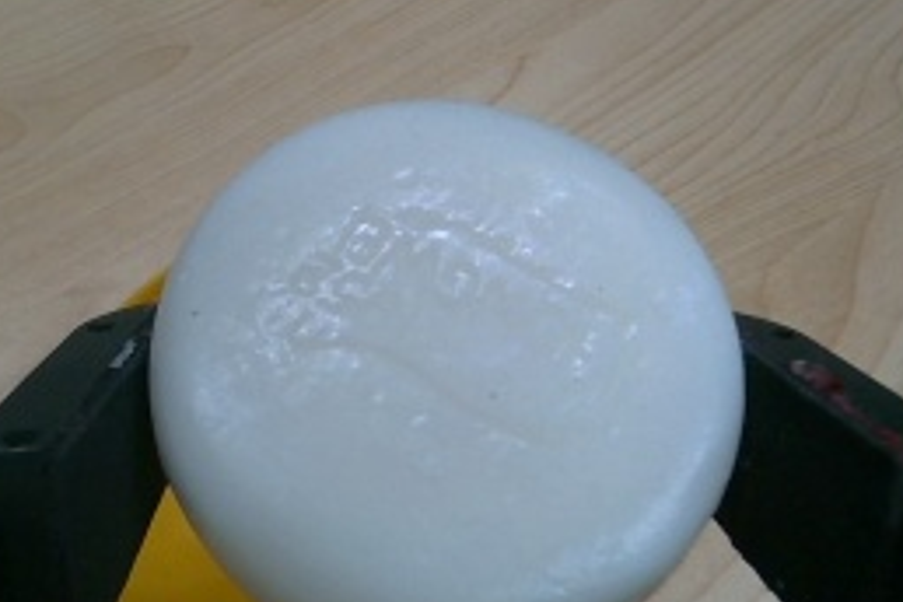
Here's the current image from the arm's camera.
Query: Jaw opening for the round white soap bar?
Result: Approx. 2.3 inches
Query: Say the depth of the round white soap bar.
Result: Approx. 2.9 inches
